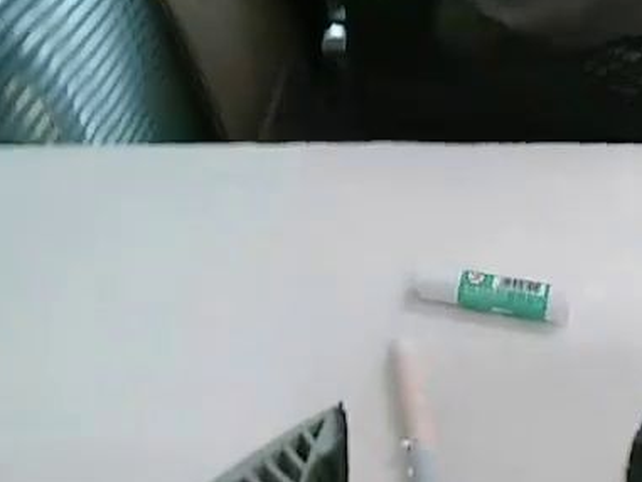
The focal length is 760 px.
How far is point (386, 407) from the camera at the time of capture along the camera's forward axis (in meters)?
0.338

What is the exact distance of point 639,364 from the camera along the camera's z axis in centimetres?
33.8

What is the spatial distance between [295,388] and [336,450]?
9.03 inches

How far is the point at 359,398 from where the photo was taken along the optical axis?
1.122 feet

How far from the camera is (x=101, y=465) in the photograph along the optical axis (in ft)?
1.105

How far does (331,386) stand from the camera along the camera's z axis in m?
0.348

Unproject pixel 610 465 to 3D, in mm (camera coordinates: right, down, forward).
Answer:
(121, 94, 310)

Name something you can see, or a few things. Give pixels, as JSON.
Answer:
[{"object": "glue stick", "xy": [492, 297]}]

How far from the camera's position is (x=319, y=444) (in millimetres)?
122

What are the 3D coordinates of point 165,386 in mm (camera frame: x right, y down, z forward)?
(-72, 68, 358)

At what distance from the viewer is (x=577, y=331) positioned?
35.3 centimetres

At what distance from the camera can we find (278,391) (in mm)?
350

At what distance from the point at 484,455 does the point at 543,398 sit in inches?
1.54
